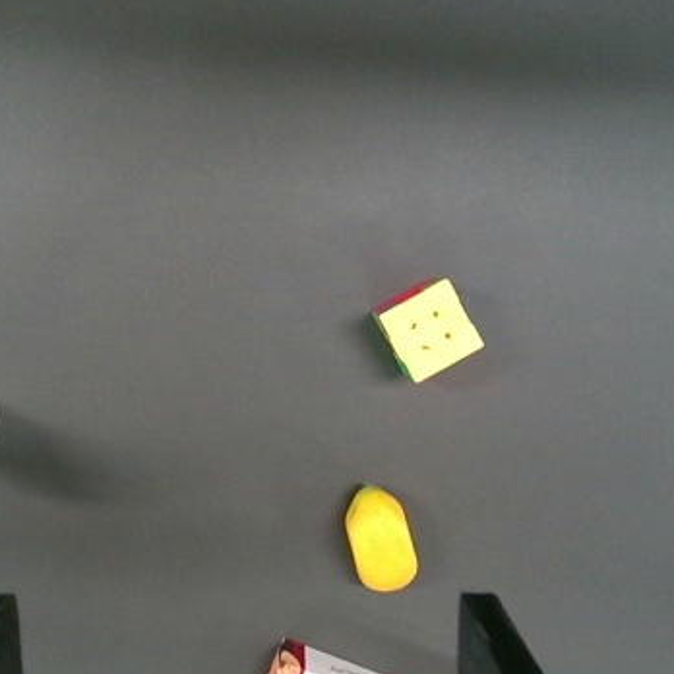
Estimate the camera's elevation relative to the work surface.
594 millimeters
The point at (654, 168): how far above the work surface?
0 millimeters
